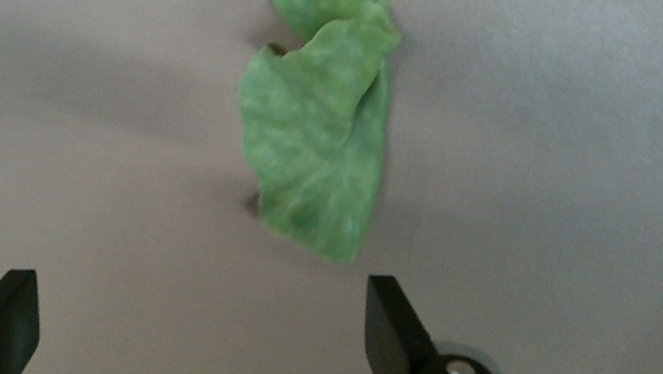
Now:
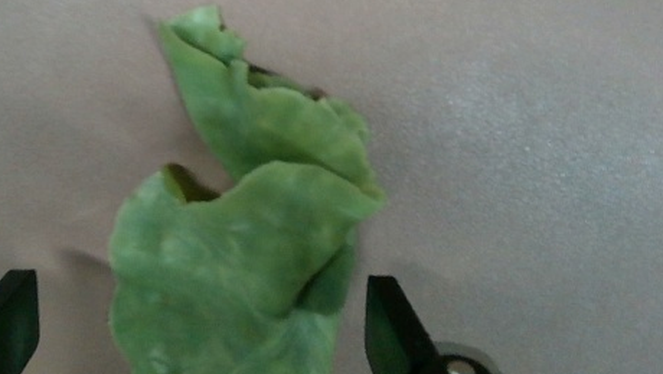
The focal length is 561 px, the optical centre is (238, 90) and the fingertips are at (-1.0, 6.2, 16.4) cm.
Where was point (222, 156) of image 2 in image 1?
[300, 33]
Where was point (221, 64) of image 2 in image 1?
out of view
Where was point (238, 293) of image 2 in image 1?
[320, 112]
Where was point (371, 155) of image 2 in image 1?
[391, 19]
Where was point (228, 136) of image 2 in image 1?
[302, 19]
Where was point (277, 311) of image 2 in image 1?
[345, 117]
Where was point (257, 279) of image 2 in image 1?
[330, 97]
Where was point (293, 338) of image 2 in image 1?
[357, 135]
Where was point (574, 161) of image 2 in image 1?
[524, 7]
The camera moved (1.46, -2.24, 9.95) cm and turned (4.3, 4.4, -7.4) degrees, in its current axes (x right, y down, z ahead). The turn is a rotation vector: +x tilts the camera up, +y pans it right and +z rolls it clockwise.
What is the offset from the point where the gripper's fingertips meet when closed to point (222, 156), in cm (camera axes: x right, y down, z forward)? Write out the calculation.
Same point in image 1: (300, 33)
Lens distortion: small
Without the rotation = (300, 33) rotated by (-4.3, -4.4, 7.4) degrees = (261, 81)
Parallax in y = 81 - 156 = -75 px
Pixels from centre = 81 - 90 = -9 px
Depth = (focal length * move down - pixels from centre * move ahead) / parallax = (561 * (-2.24) - (-9) * 9.95) / (-75) = (-1256.64 - (-89.55)) / (-75) = -1167.09 / (-75) = 15.6 cm
Right of the camera = (x - centre x) * depth / focal length = (222 - 238) * 15.6 / 561 = -0.4 cm
Down from the camera = (y - centre y) * depth / focal length = (156 - 90) * 15.6 / 561 = 1.8 cm
Offset = (right, down, depth) - fingertips = (-0.4, 1.8, 15.6) - (-1.0, 6.2, 16.4) = (0.6, -4.4, -0.8) cm
Would closing now pinch that exact spot? no
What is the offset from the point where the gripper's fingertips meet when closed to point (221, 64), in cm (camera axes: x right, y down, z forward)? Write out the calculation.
Same point in image 1: out of view, so can't triangulate
Estimated depth: about 14.6 cm
Right of the camera = (x - centre x) * depth / focal length = (221 - 238) * 14.6 / 561 = -0.4 cm
Down from the camera = (y - centre y) * depth / focal length = (64 - 90) * 14.6 / 561 = -0.7 cm
Offset = (right, down, depth) - fingertips = (-0.4, -0.7, 14.6) - (-1.0, 6.2, 16.4) = (0.6, -6.9, -1.8) cm
Would closing now pinch that exact spot? no
